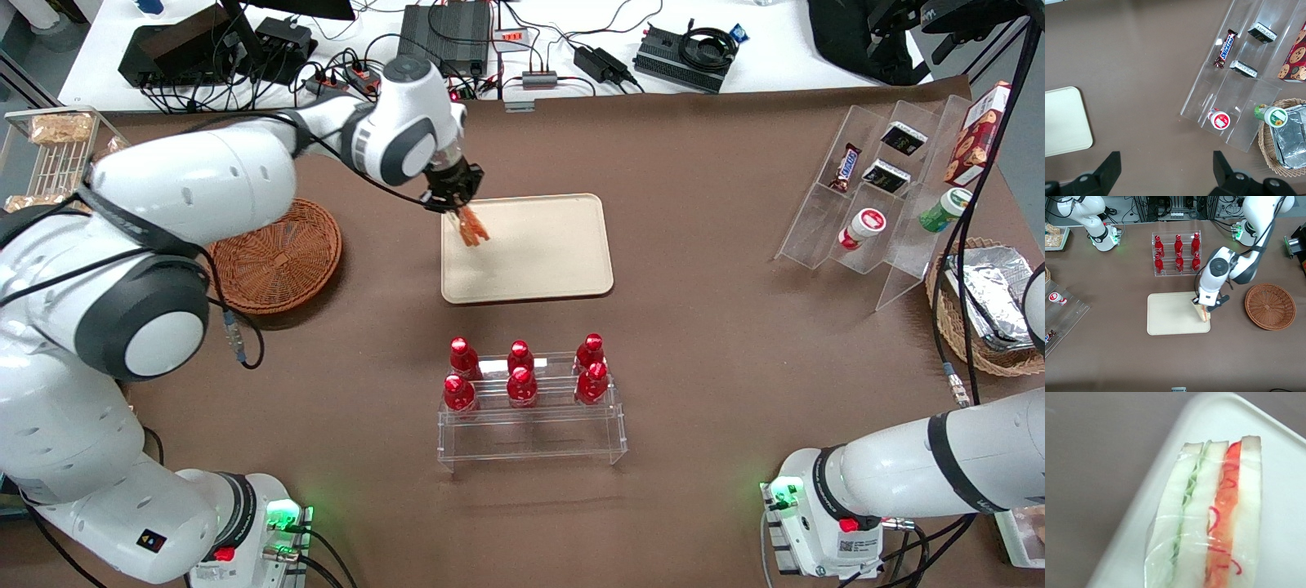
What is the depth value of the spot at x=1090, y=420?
~31.1 cm.
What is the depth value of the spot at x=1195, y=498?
~15.9 cm.
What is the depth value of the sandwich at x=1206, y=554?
~13.7 cm.
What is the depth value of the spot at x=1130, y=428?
~30.9 cm.
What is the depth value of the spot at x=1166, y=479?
~30.5 cm.
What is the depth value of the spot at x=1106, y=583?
~31.7 cm.
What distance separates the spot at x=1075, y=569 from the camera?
~32.1 cm.
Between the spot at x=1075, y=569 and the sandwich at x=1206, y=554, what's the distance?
~21.7 cm.
